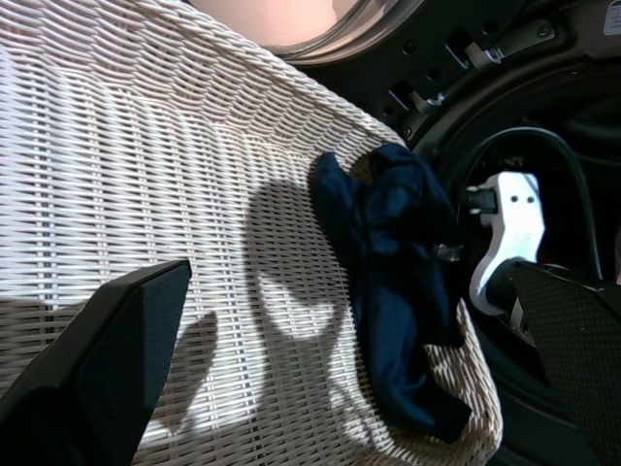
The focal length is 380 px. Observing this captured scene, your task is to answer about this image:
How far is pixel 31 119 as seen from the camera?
20.1 centimetres

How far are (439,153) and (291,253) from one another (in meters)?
0.21

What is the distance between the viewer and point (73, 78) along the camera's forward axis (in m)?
0.23

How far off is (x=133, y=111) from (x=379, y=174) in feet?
0.75

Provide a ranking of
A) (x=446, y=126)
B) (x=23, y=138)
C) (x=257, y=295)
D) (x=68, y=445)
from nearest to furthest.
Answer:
(x=68, y=445) < (x=23, y=138) < (x=257, y=295) < (x=446, y=126)

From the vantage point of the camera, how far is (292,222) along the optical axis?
32.8 cm

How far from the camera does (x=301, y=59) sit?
345 millimetres

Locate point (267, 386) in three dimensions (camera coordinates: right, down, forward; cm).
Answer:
(-2.9, 10.1, 25.6)

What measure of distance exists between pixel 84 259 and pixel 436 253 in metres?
0.27

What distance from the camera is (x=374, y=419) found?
1.043 ft

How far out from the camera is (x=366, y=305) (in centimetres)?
33.0

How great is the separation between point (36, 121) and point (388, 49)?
275 millimetres

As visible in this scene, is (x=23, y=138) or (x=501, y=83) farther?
(x=501, y=83)

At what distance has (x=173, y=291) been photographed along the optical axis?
9.7 centimetres

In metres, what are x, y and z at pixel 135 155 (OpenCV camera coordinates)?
(-0.111, -0.051, 0.240)

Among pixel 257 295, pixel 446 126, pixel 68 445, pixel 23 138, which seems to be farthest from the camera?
pixel 446 126

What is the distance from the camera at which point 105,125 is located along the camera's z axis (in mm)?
231

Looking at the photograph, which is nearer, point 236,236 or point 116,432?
point 116,432

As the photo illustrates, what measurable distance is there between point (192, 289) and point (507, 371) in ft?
1.18

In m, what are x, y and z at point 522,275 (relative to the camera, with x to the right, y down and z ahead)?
(0.057, 0.010, 0.102)

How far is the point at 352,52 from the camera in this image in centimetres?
34.5

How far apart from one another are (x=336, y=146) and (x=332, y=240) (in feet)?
0.32

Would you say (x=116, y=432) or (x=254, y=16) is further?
(x=254, y=16)
